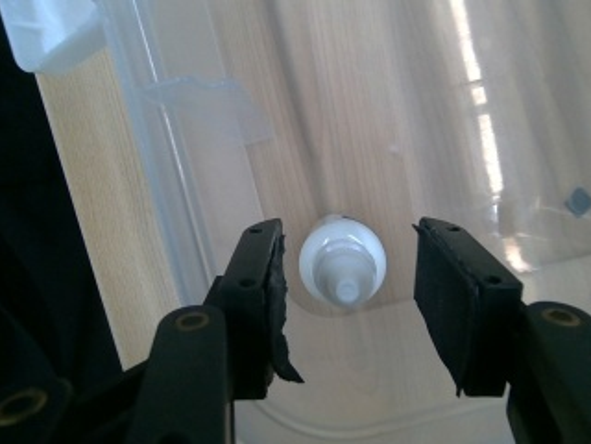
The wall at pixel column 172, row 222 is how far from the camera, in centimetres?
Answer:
19.7 centimetres.
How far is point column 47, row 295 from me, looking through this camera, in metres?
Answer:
0.250 metres.
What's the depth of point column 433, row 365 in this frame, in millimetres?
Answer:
195 millimetres.
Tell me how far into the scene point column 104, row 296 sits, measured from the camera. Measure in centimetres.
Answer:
20.2 centimetres.
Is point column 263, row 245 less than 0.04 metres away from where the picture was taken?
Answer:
No.
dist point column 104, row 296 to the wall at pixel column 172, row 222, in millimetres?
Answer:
51 millimetres.
